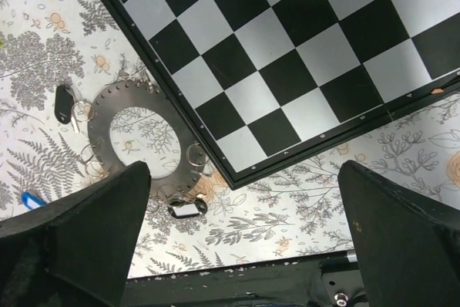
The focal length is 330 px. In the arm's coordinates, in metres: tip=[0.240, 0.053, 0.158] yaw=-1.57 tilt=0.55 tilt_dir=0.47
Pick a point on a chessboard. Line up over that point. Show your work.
Chessboard: at (303, 35)
Where the gripper would land: (291, 87)
Error right in the image ≈ 0.008 m
Error up in the image ≈ 0.042 m
Image right, in the arm's axes = (cos(yaw), sin(yaw)) = (cos(-1.57), sin(-1.57)) = (0.001, -1.000)
Image up, in the arm's axes = (-sin(yaw), cos(yaw)) = (1.000, 0.001)
Move = error right × image right + error up × image up = 0.008 × (0.001, -1.000) + 0.042 × (1.000, 0.001) = (0.042, -0.008) m
Target = tip + move = (0.240, 0.053) + (0.042, -0.008) = (0.282, 0.045) m
Length of the move = √(0.042² + (-0.008)²) = 0.043 m
Lined up already (within 0.02 m)? 0.043 ≥ 0.02, so no
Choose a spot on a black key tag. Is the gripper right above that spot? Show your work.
Black key tag: at (64, 100)
Where the gripper would land: (291, 87)
Error right in the image ≈ -0.248 m
Error up in the image ≈ -0.035 m
Image right, in the arm's axes = (cos(yaw), sin(yaw)) = (cos(-1.57), sin(-1.57)) = (0.001, -1.000)
Image up, in the arm's axes = (-sin(yaw), cos(yaw)) = (1.000, 0.001)
Move = error right × image right + error up × image up = -0.248 × (0.001, -1.000) + (-0.035) × (1.000, 0.001) = (-0.035, 0.248) m
Target = tip + move = (0.240, 0.053) + (-0.035, 0.248) = (0.205, 0.301) m
Length of the move = √((-0.035)² + 0.248²) = 0.250 m
Lined up (within 0.02 m)? 0.250 ≥ 0.02, so no
